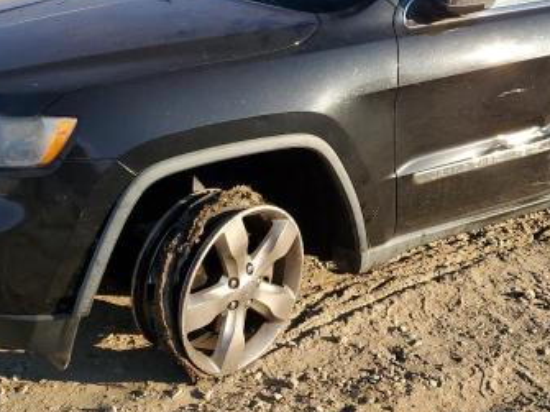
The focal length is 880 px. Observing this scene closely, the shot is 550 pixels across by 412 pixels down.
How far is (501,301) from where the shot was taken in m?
3.78

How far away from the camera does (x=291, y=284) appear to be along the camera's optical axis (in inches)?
131

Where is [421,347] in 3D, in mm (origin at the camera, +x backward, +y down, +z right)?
(-3429, 550, 571)

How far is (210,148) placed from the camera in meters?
2.90

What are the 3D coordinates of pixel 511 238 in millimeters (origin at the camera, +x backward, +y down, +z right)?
(-4446, 171, 1216)

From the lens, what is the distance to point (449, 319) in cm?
364

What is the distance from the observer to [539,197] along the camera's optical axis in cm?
382

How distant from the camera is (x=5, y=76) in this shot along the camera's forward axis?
2807 mm

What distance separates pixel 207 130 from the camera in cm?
286

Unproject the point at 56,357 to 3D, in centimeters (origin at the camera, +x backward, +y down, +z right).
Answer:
(-294, 48, -70)

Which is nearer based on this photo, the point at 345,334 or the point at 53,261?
the point at 53,261

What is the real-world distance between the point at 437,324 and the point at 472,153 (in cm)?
72

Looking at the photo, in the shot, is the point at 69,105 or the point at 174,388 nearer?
the point at 69,105

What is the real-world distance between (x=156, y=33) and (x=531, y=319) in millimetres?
1917

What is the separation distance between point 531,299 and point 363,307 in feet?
2.45

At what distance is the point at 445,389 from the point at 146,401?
1.05m

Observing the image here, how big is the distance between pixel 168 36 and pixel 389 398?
148 centimetres

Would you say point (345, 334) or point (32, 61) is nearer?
point (32, 61)

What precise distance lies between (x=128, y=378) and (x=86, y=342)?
32 cm

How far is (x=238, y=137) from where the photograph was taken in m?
2.92

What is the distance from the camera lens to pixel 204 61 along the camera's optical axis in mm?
2903
